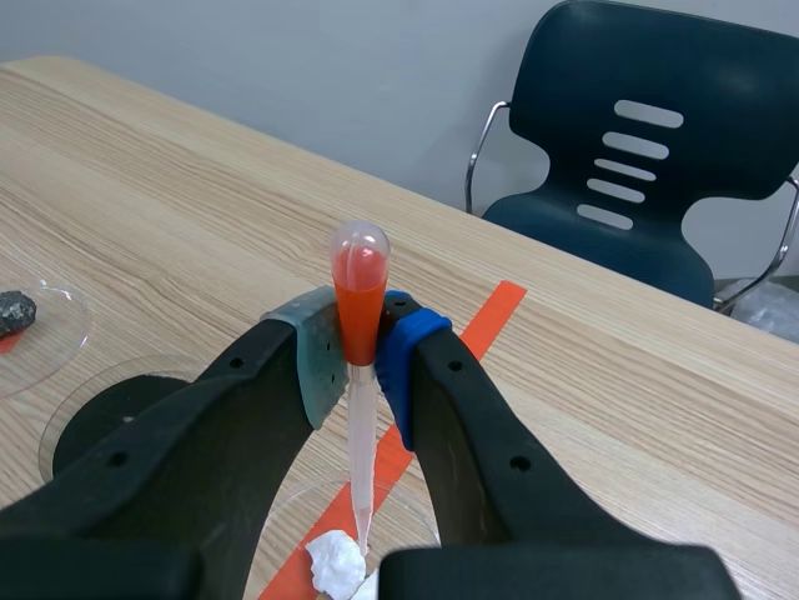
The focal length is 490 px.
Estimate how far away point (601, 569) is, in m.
0.045
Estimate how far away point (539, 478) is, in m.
0.061
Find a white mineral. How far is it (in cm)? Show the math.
Pixel: (333, 565)
Edges: (311, 570), (363, 560)
Size in the image = √((363 − 311)² + (570 − 560)²) = 53 px
Physical size ≈ 2.2 cm
Depth = focal length × physical size / size in the image = 490 × 2.2 / 53 = 20.3 cm
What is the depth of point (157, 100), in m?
0.530
